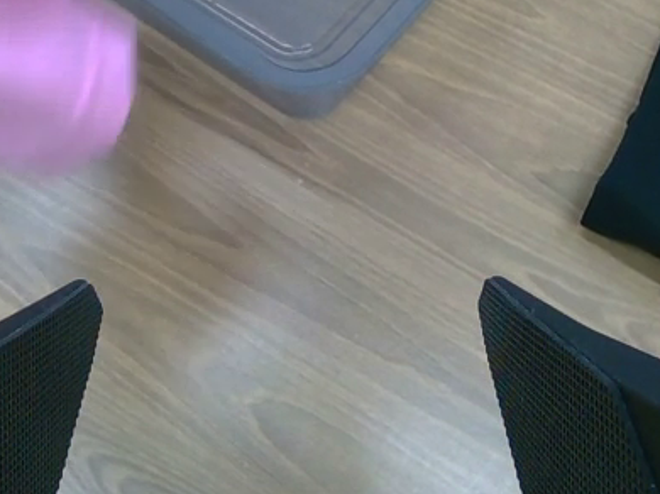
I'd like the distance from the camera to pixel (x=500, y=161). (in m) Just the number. 0.403
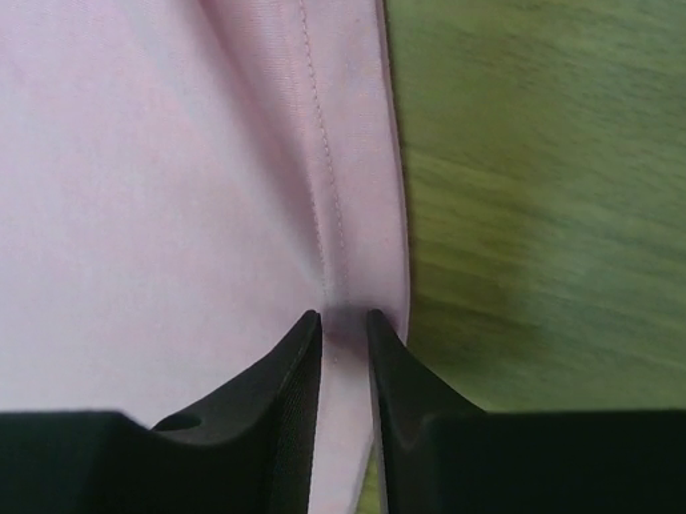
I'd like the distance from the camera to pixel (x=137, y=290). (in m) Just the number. 0.175
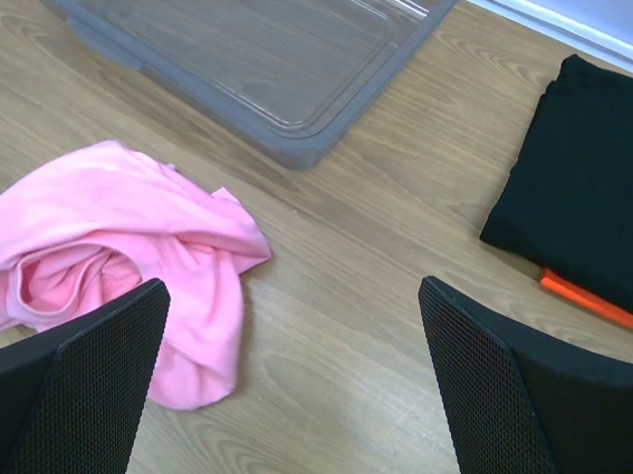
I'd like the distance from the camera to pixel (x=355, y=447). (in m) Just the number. 0.329
